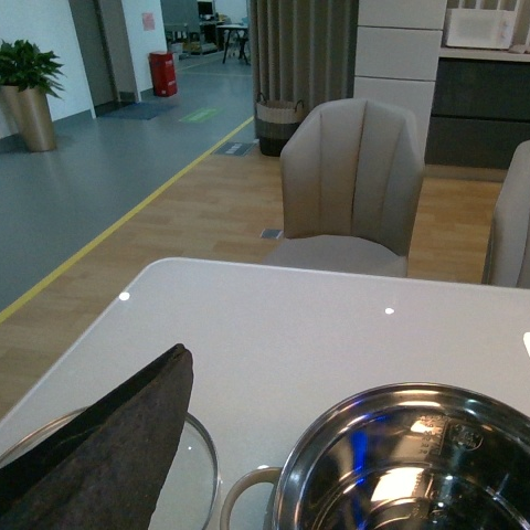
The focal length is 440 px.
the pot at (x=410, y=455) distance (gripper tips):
0.32 m.
